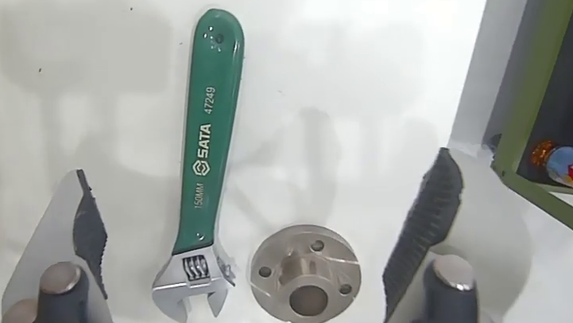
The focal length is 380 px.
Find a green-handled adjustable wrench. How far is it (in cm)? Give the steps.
Pixel: (197, 267)
Opposite edges: (191, 295), (237, 20)
Size in the image = sqrt((237 - 191)**2 + (295 - 20)**2) = 279 px
Actual size ~ 13.7 cm
Depth = focal length * actual size / size in the image = 380 * 13.7 / 279 = 18.7 cm
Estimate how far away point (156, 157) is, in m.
0.184
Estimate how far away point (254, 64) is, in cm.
16.7
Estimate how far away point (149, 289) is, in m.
0.210
